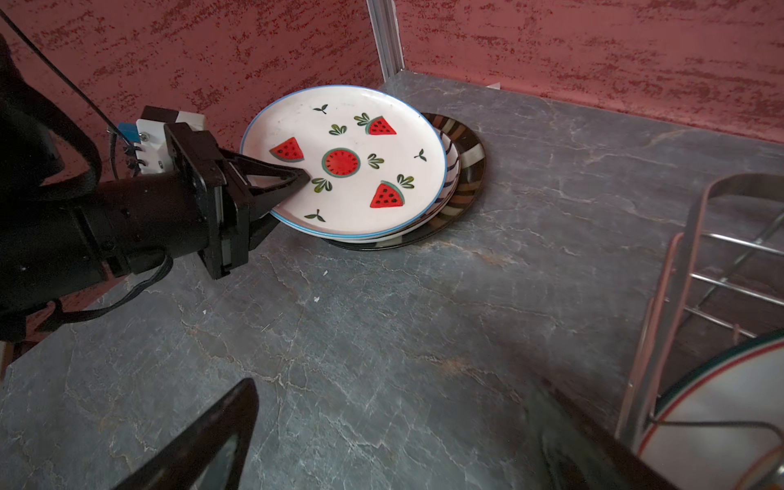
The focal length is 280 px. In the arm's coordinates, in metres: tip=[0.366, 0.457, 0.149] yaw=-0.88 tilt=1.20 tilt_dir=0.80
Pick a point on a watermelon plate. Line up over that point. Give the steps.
Watermelon plate: at (343, 161)
Spot straight below the gripper: (433, 445)
Gap right in the image ≈ -0.059 m
Gap up in the image ≈ 0.225 m
Image right, in the arm's axes = (cos(yaw), sin(yaw)) = (cos(-0.88), sin(-0.88)) = (0.637, -0.771)
Image up, in the arm's axes = (-sin(yaw), cos(yaw)) = (0.771, 0.637)
Move = gap right · image right + gap up · image up = -0.059 · (0.637, -0.771) + 0.225 · (0.771, 0.637) = (0.136, 0.189) m
Target = tip + move = (0.366, 0.457) + (0.136, 0.189) = (0.502, 0.646) m
Distance to move = √(0.136² + 0.189²) = 0.233 m
Lined up already (within 0.02 m)? 0.233 ≥ 0.02, so no
